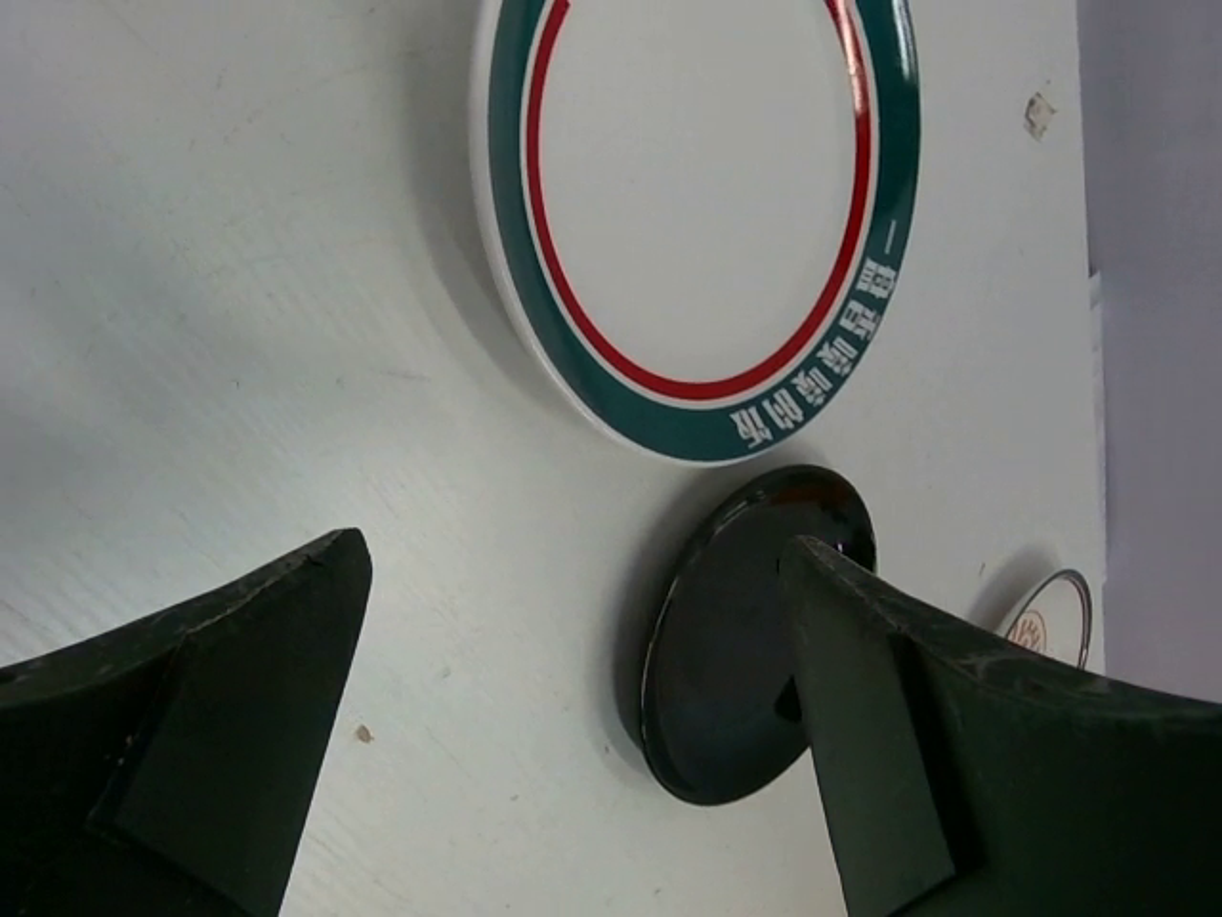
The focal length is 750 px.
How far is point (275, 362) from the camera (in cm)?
18.4
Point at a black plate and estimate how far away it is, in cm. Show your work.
Position in the image: (722, 734)
Opposite edges: (686, 798), (813, 467)
Size in the image = √((813 - 686)² + (798 - 467)²) = 355 px
Actual size ≈ 14.5 cm
Depth = focal length · actual size / size in the image = 750 · 14.5 / 355 = 30.6 cm
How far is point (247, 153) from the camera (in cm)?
17.0
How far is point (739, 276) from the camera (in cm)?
27.4
